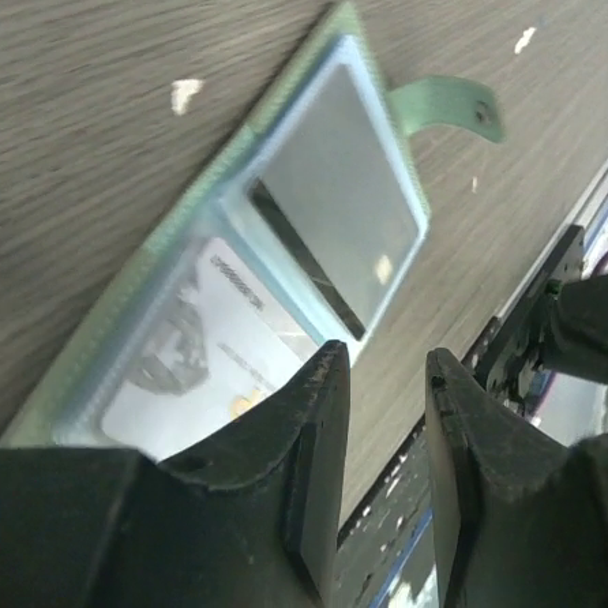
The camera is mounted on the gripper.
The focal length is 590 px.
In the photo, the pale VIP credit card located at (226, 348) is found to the left of the gripper.
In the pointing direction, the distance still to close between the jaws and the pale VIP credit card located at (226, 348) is 0.006 m.
